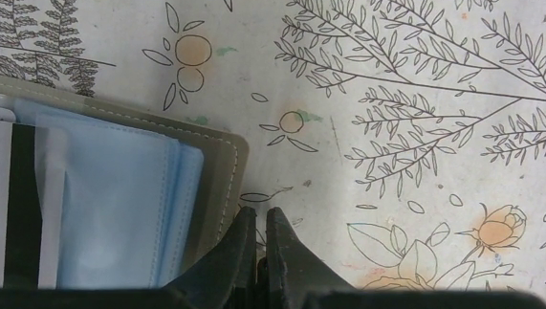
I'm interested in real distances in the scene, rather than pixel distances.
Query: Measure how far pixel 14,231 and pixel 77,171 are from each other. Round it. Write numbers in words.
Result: Three centimetres
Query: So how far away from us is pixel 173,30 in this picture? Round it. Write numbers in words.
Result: Fourteen centimetres
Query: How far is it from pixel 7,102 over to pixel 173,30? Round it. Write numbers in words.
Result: Six centimetres
